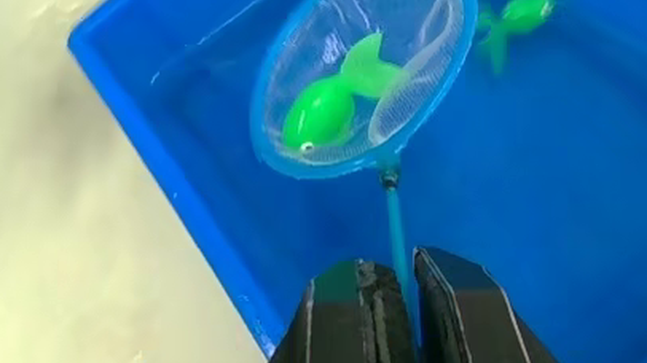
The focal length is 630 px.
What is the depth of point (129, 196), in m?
0.34
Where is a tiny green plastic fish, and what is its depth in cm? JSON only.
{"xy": [317, 113], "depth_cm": 19.2}
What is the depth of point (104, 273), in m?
0.33
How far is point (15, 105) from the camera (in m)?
0.42
